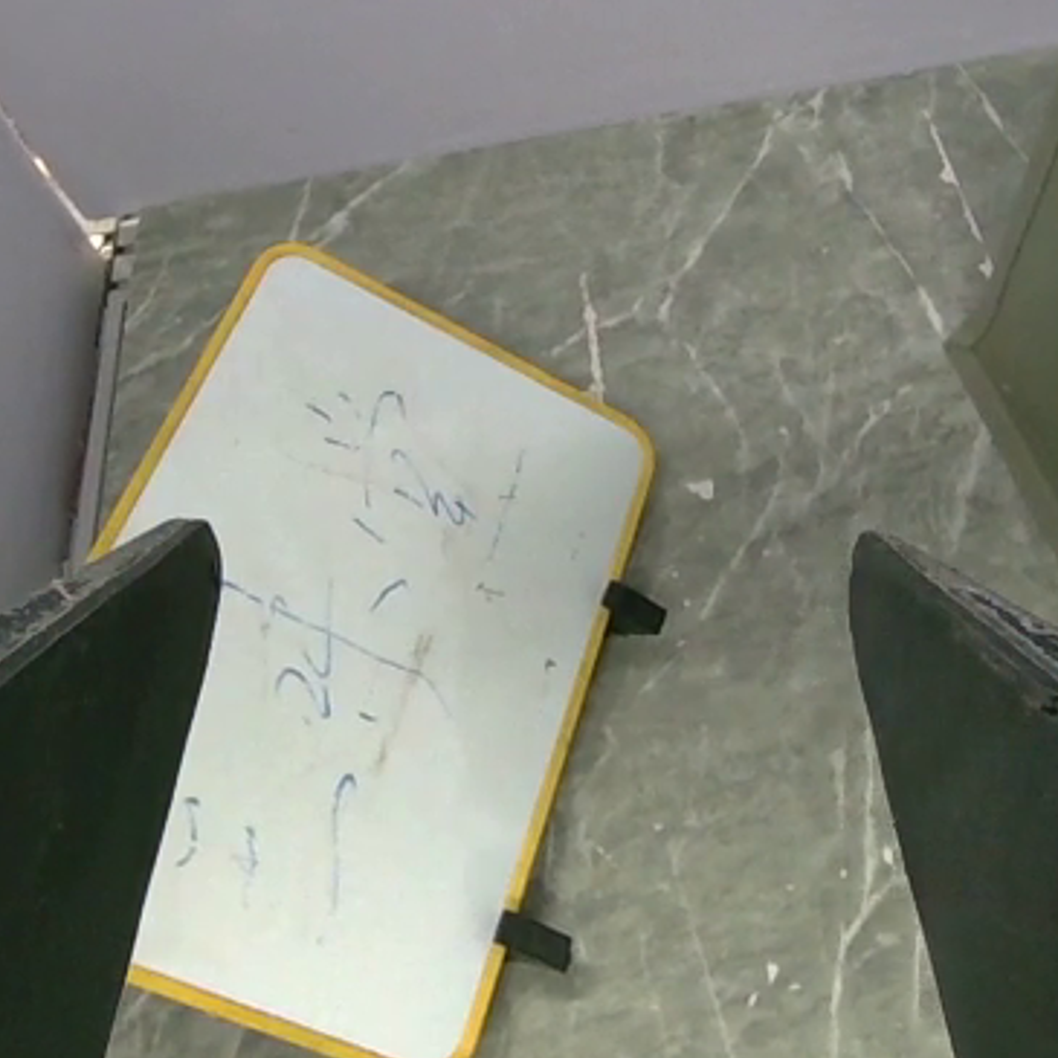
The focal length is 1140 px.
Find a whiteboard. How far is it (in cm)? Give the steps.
Position in the image: (386, 650)
Endpoints: (260, 1030), (449, 319)
Size in the image = √((449 - 260)² + (1030 - 319)²) = 736 px
True size ≈ 30.2 cm
Depth = focal length × true size / size in the image = 1140 × 30.2 / 736 = 46.8 cm
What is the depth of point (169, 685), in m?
0.137
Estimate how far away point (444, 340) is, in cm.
53.3
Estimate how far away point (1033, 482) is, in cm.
54.2
